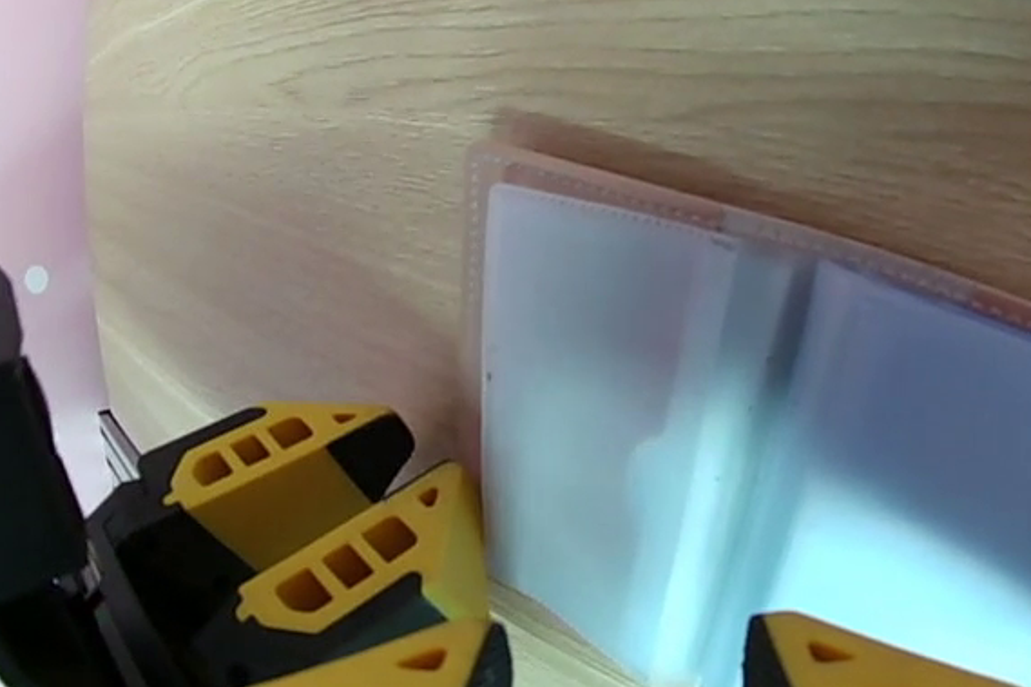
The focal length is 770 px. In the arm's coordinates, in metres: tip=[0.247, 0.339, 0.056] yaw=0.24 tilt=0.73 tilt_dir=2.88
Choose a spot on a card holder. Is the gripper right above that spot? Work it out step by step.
Card holder: at (745, 414)
Spot straight below the gripper: (792, 520)
Error right in the image ≈ -0.010 m
Error up in the image ≈ 0.019 m
Image right, in the arm's axes = (cos(yaw), sin(yaw)) = (cos(0.24), sin(0.24)) = (0.971, 0.238)
Image up, in the arm's axes = (-sin(yaw), cos(yaw)) = (-0.238, 0.971)
Move = error right × image right + error up × image up = -0.010 × (0.971, 0.238) + 0.019 × (-0.238, 0.971) = (-0.014, 0.016) m
Target = tip + move = (0.247, 0.339) + (-0.014, 0.016) = (0.233, 0.355) m
Length of the move = √((-0.014)² + 0.016²) = 0.021 m
Lined up (within 0.02 m)? 0.021 ≥ 0.02, so no
